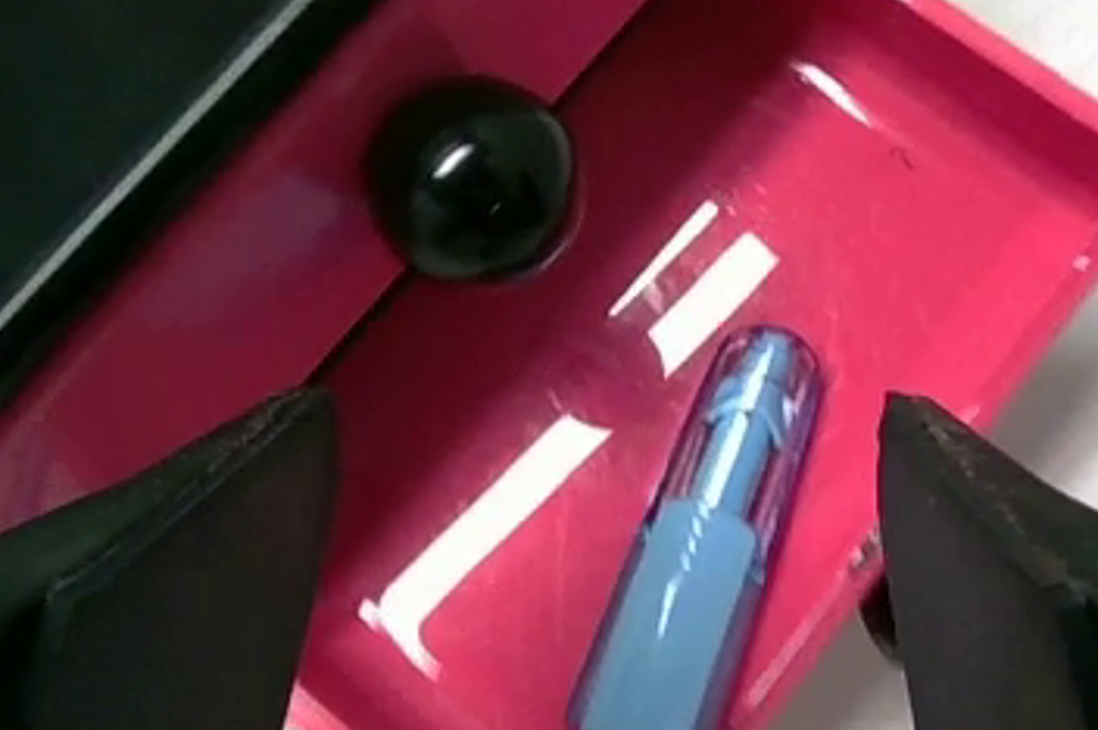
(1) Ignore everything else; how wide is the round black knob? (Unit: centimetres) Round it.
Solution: 3cm
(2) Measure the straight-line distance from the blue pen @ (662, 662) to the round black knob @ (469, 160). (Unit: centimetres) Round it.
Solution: 10cm
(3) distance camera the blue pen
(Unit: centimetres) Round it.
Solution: 21cm
